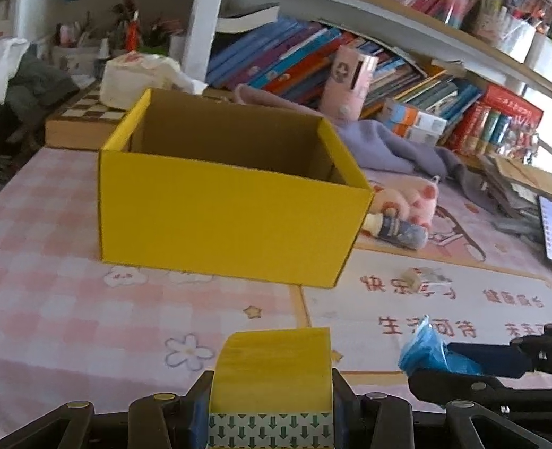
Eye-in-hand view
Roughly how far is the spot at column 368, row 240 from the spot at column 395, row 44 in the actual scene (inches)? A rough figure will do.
26 in

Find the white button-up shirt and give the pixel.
not found

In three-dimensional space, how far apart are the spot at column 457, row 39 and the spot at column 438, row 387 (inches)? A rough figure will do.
32 in

